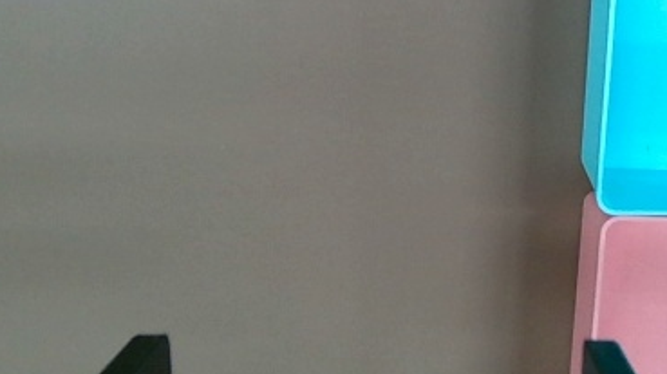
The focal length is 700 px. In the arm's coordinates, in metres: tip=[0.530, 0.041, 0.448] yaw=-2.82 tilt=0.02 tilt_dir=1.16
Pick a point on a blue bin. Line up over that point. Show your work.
Blue bin: pixel (606, 26)
Going straight down, the gripper lands at: (419, 100)
Gap right in the picture ≈ 0.140 m
Gap up in the picture ≈ 0.065 m
Picture right, in the arm's axes = (cos(yaw), sin(yaw)) = (cos(-2.82), sin(-2.82)) = (-0.949, -0.316)
Picture up, in the arm's axes = (-sin(yaw), cos(yaw)) = (0.316, -0.949)
Move = gap right * picture right + gap up * picture up = 0.140 * (-0.949, -0.316) + 0.065 * (0.316, -0.949) = (-0.112, -0.106) m
New position = tip + move = (0.530, 0.041) + (-0.112, -0.106) = (0.418, -0.065) m
Length of the move = sqrt((-0.112)^2 + (-0.106)^2) = 0.154 m
Lined up before moving (within 0.02 m)? 0.154 >= 0.02, so no
